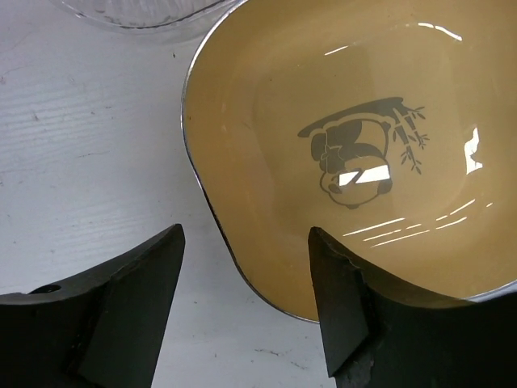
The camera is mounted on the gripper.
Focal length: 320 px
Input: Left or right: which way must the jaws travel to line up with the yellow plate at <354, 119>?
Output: Right
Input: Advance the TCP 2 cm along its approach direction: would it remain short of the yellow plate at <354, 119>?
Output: Yes
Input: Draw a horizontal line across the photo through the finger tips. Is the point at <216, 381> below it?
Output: Yes
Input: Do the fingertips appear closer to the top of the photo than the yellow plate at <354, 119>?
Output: No
